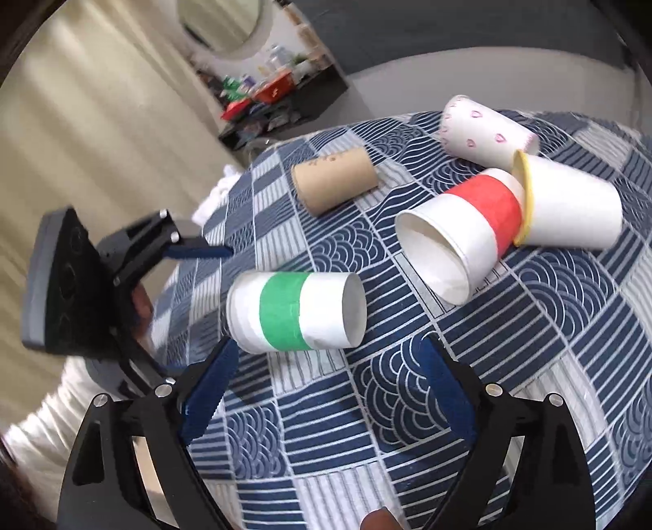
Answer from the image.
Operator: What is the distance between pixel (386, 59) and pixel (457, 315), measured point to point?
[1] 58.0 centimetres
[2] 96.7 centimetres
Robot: [2]
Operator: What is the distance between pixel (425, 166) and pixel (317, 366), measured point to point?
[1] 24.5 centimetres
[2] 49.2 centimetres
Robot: [1]
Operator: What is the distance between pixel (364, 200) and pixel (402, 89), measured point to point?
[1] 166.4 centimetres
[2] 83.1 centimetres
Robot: [2]
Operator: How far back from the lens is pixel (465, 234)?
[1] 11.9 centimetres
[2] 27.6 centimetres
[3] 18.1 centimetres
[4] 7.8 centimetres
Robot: [1]
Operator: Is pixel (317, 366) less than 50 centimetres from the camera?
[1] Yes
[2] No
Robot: [1]
